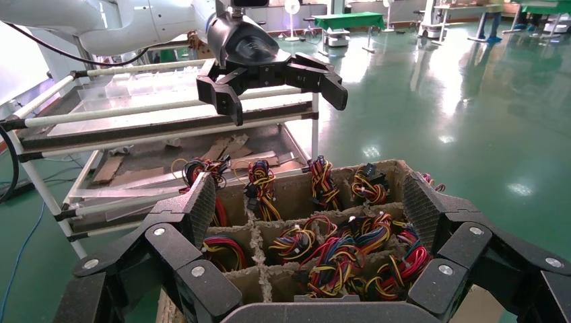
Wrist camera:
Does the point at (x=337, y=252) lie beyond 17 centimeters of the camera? Yep.
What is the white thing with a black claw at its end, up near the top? It is a robot arm with a gripper.
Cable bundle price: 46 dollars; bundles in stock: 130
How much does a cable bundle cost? A cable bundle costs 46 dollars.
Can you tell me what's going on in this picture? A gripper's dark jaws reach toward a divided box of bundled colourful wires, with another robot arm and a white-tube rack behind it in a large room with a green floor.
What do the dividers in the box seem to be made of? Cardboard
